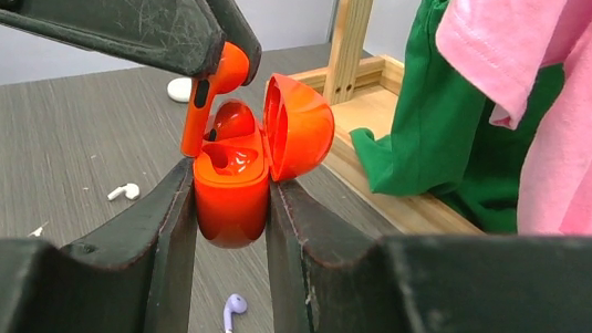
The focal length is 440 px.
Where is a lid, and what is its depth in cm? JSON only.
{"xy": [299, 117], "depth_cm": 11.0}
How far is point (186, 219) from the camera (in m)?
0.11
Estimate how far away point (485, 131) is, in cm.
42.5
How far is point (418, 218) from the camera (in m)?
0.42
